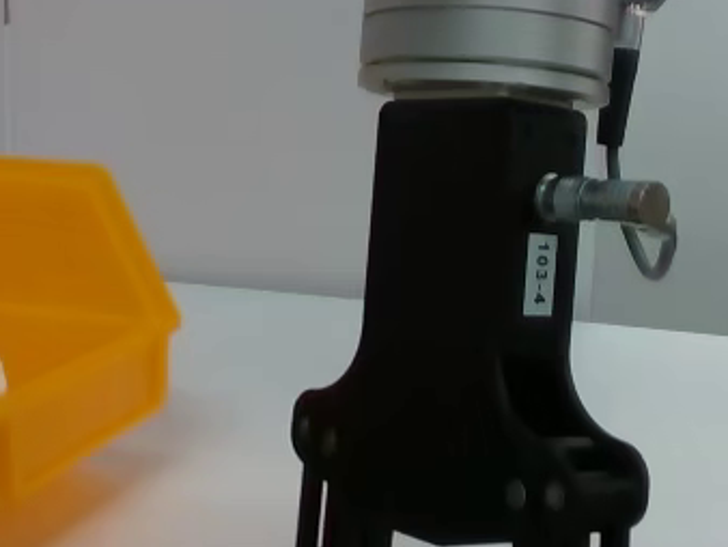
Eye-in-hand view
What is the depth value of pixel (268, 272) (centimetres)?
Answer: 87.9
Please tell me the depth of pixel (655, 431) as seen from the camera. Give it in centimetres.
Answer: 61.1
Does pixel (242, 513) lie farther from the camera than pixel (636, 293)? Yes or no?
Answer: no
